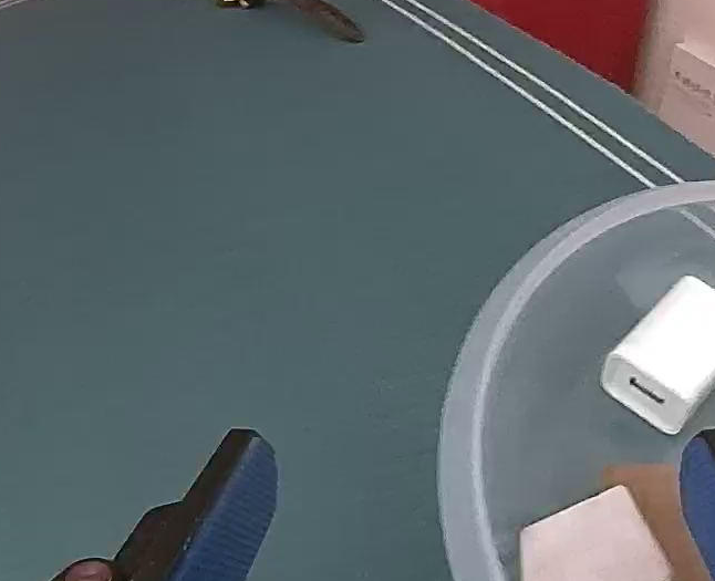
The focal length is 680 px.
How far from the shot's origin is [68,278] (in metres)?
0.25

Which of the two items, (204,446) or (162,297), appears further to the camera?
(162,297)

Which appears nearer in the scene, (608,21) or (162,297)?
(162,297)

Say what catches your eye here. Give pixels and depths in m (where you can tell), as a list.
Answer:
- grey cube (597, 576): 0.121 m
- clear bowl (702, 196)
- bare desk (93, 255): 0.259 m

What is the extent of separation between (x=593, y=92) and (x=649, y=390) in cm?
19.8

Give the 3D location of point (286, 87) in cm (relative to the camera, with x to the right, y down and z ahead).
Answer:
(-3.8, -10.2, 33.9)

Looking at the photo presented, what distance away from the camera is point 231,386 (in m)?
0.21

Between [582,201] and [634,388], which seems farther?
[582,201]

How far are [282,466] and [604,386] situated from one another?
0.323 feet

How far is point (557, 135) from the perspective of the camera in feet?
0.99

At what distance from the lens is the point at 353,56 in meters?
0.36

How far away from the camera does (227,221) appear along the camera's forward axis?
0.27 meters

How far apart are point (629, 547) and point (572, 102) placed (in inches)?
9.88

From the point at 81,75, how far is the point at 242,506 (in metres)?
0.34

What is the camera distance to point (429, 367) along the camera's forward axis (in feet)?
0.70

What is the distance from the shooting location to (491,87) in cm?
33.2

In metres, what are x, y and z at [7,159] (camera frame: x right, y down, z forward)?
(-0.179, -0.062, 0.309)

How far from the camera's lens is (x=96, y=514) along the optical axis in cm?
18.3
